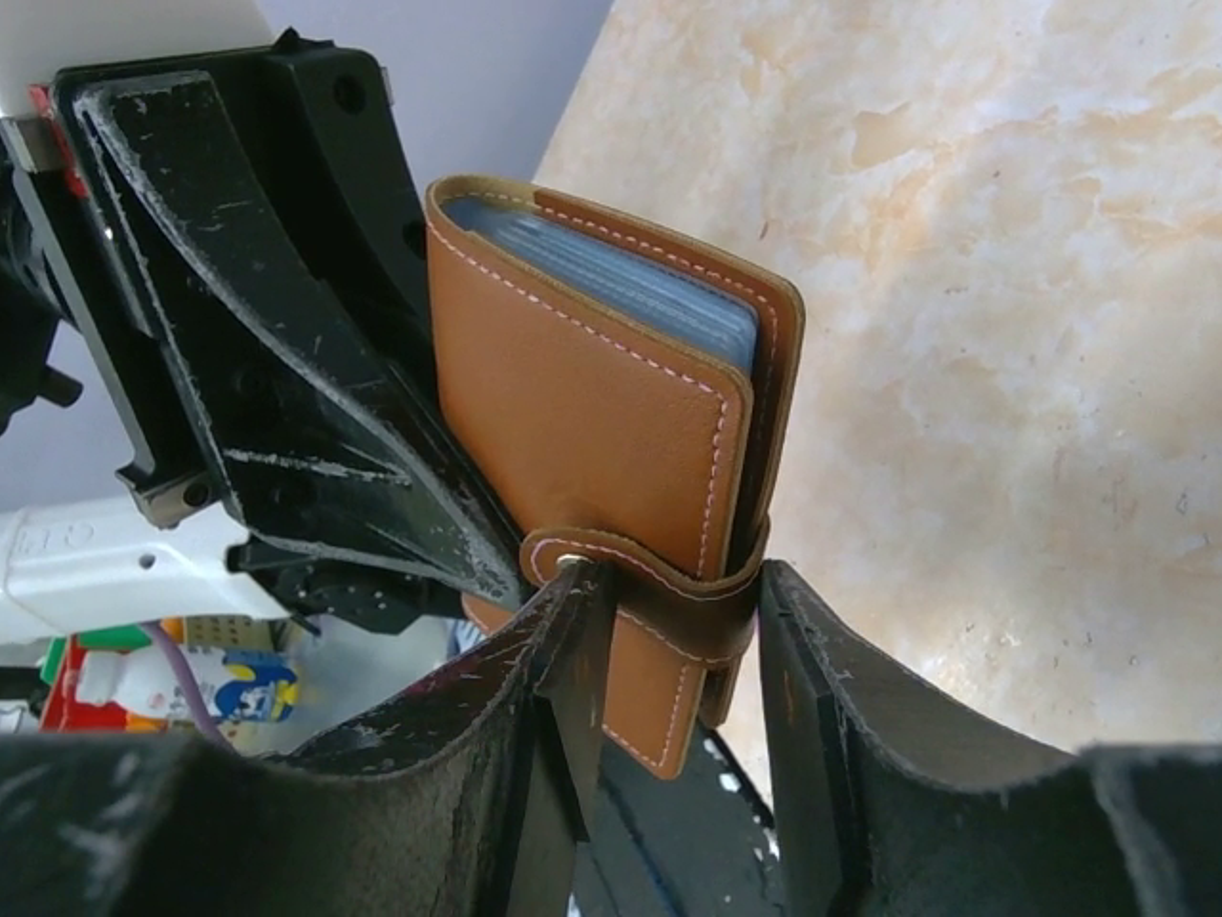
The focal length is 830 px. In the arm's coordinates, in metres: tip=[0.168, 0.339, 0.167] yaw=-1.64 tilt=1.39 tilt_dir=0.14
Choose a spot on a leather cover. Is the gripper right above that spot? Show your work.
Leather cover: pixel (617, 430)
Where the gripper would land: (677, 578)
Offset right in the picture ≈ 0.013 m (measured parallel to the ground, though from here the point appears left of the landing spot)
Offset up in the picture ≈ 0.017 m
Picture right, in the arm's axes = (cos(yaw), sin(yaw)) = (cos(-1.64), sin(-1.64)) = (-0.069, -0.998)
Picture up, in the arm's axes = (-sin(yaw), cos(yaw)) = (0.998, -0.069)
Move = offset right × picture right + offset up × picture up = 0.013 × (-0.069, -0.998) + 0.017 × (0.998, -0.069) = (0.016, -0.014) m
Target = tip + move = (0.168, 0.339) + (0.016, -0.014) = (0.184, 0.325) m
Length of the move = √(0.016² + (-0.014)²) = 0.021 m
Lined up (within 0.02 m)? 0.021 ≥ 0.02, so no
